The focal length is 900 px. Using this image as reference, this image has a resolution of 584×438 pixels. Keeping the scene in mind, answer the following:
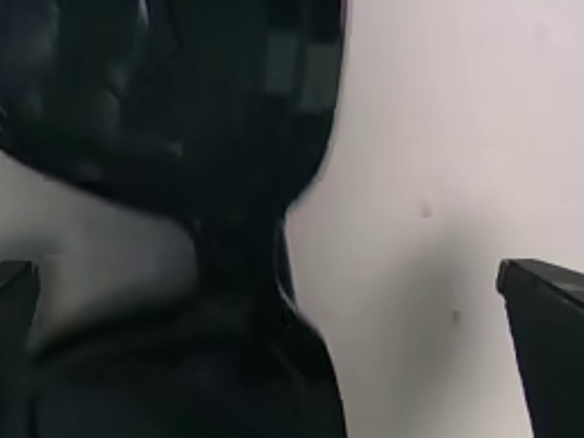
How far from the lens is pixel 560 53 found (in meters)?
0.153

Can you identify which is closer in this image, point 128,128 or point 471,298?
point 128,128

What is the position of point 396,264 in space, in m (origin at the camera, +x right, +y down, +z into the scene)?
(0.017, 0.008, 0.156)

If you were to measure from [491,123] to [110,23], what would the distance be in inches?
2.84

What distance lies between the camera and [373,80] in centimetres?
14.2

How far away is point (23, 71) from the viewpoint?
108mm

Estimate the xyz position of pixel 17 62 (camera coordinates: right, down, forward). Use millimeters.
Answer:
(-34, -20, 108)

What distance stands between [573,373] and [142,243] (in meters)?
0.064

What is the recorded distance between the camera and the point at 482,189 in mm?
157

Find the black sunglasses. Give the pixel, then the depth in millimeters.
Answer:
[164,14], 107 millimeters

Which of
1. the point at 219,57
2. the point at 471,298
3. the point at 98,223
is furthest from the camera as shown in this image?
the point at 471,298

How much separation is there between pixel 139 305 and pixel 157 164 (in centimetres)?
3.3

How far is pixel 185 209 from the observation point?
0.378 feet

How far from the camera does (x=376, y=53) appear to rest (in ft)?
0.462

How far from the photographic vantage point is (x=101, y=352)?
13.3cm

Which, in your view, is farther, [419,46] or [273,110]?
[419,46]

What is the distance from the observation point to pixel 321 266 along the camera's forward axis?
5.94 inches

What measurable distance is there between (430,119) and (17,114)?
6.9 cm
